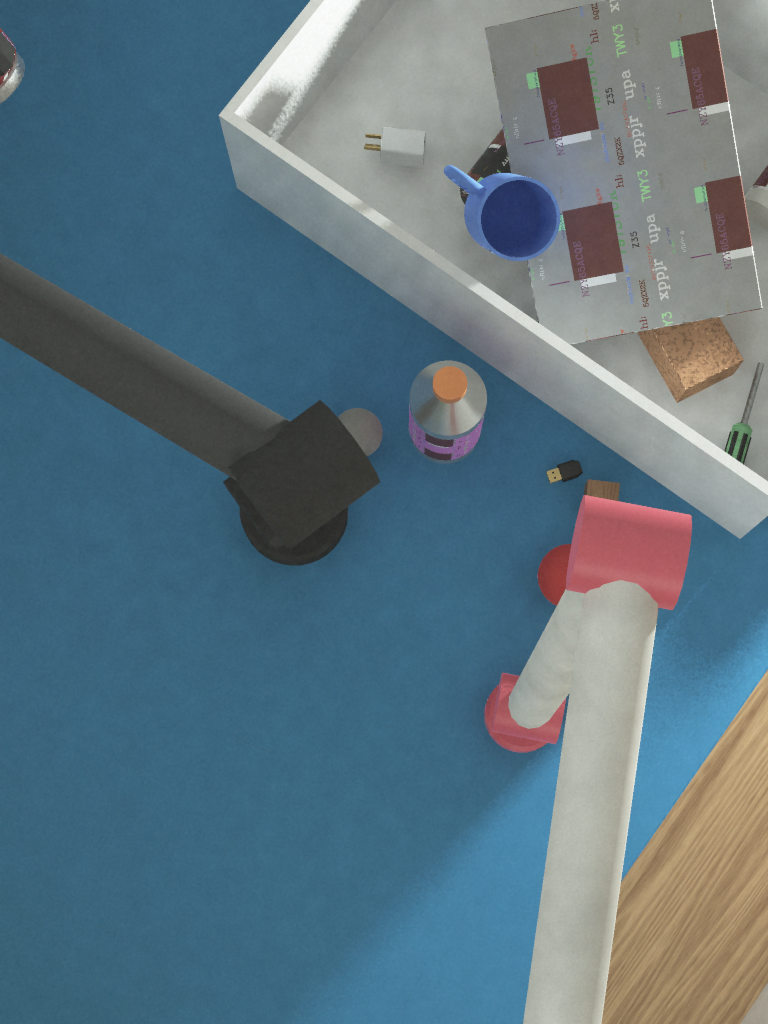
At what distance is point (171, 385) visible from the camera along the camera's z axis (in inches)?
48.63

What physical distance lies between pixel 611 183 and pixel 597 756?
760mm

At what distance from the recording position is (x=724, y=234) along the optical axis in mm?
1466

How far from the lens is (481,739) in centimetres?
152.7

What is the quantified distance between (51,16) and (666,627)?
868 millimetres

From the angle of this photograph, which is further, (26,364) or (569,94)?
(26,364)

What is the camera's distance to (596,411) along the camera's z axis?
4.932 ft

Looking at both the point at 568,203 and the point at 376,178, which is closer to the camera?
the point at 568,203

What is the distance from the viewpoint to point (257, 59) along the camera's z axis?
1.66m

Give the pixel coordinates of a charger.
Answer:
(400, 146)

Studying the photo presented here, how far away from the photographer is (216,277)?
1.61 meters

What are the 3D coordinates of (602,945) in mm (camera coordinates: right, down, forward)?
(113, 223, 847)

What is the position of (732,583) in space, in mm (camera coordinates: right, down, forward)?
(329, 68, 1552)

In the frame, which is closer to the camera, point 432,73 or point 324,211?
point 324,211

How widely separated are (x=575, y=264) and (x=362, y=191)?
10.01 inches

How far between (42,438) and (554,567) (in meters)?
0.51

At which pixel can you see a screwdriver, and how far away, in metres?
(741, 429), 1.557 metres

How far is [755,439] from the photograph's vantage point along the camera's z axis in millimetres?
1575

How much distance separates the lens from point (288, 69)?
1.52 meters
